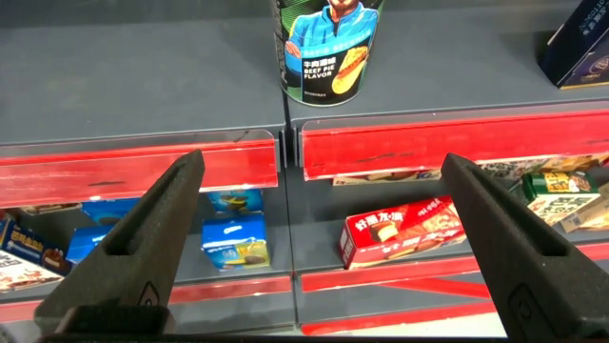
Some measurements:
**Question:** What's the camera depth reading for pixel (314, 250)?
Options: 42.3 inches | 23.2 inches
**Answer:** 23.2 inches

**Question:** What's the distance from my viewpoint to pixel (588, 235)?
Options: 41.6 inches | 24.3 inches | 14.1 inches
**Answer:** 24.3 inches

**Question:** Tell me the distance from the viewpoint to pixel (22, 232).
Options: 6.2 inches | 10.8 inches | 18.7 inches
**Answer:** 18.7 inches

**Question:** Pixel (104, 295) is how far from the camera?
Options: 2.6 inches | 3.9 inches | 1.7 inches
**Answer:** 2.6 inches

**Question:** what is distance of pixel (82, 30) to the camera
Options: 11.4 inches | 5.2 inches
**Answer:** 11.4 inches

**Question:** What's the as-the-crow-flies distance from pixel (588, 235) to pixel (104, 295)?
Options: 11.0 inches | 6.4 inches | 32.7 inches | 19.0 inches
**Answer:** 32.7 inches

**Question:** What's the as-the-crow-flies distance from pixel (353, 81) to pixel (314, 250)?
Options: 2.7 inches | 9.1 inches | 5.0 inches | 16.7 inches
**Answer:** 16.7 inches

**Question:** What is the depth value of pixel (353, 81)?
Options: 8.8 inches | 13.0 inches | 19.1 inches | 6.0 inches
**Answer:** 8.8 inches

